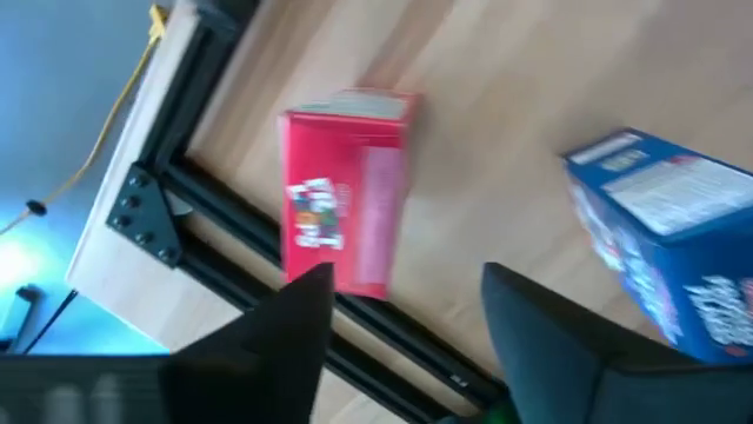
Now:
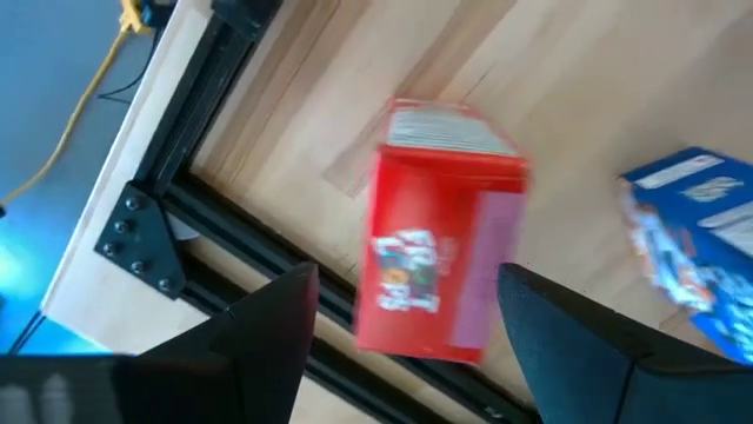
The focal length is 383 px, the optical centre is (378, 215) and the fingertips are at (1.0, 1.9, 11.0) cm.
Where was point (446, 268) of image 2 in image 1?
[345, 211]
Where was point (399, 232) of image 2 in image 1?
[306, 181]
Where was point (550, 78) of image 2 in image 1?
[491, 68]
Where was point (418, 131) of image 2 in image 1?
[331, 103]
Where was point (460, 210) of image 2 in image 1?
[351, 162]
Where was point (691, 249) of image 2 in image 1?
[602, 214]
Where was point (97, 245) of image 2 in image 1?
[108, 219]
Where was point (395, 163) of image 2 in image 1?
[298, 124]
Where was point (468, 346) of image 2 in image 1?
[374, 281]
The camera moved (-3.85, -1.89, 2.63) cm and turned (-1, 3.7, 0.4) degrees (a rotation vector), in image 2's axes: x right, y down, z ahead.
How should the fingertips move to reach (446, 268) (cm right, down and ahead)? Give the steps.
Match in image 1: (345, 211)
Lens distortion: small
Corrected for the turn = (345, 211) rotated by (1, -3.7, -0.4) degrees = (320, 205)
Shift in x = 320 - 446 = -126 px
Pixels from centre = 320 - 378 = -58 px
Depth = (focal length × move right - pixels from centre × move ahead) / shift = (383 × (-3.85) - (-58) × 2.63) / (-126) = (-1474.55 - (-152.54)) / (-126) = -1322.01 / (-126) = 10.5 cm
Right of the camera = (x - centre x) × depth / focal length = (446 - 378) × 10.5 / 383 = 1.9 cm
Down from the camera = (y - centre y) × depth / focal length = (268 - 215) × 10.5 / 383 = 1.5 cm
Offset = (right, down, depth) - fingertips = (1.9, 1.5, 10.5) - (1.0, 1.9, 11.0) = (0.9, -0.4, -0.5) cm
Between the fingers? yes
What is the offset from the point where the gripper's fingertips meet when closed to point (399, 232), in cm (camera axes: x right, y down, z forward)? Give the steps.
Match in image 1: (306, 181)
Lens distortion: small
Corrected for the turn = (306, 181) rotated by (1, -3.7, -0.4) degrees = (280, 174)
Shift in x = 280 - 399 = -119 px
Pixels from centre = 280 - 378 = -98 px
Depth = (focal length × move right - pixels from centre × move ahead) / shift = (383 × (-3.85) - (-98) × 2.63) / (-119) = (-1474.55 - (-257.74)) / (-119) = -1216.81 / (-119) = 10.2 cm
Right of the camera = (x - centre x) × depth / focal length = (399 - 378) × 10.2 / 383 = 0.6 cm
Down from the camera = (y - centre y) × depth / focal length = (232 - 215) × 10.2 / 383 = 0.5 cm
Offset = (right, down, depth) - fingertips = (0.6, 0.5, 10.2) - (1.0, 1.9, 11.0) = (-0.4, -1.4, -0.8) cm
Between the fingers? maybe
